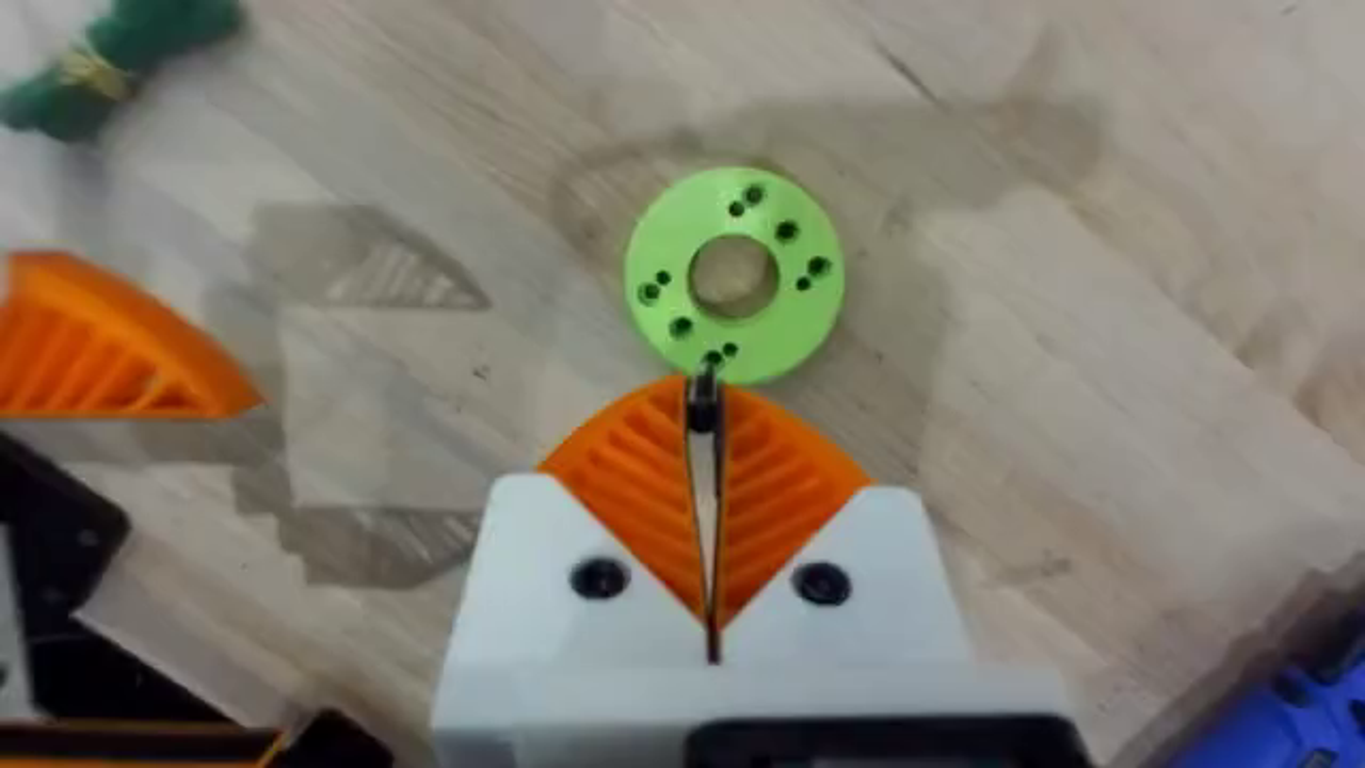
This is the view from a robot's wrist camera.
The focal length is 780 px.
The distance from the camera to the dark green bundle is 12.1 inches.
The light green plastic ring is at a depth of 11.9 inches.
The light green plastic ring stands 0.7 inches high.
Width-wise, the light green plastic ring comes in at 3.5 inches.
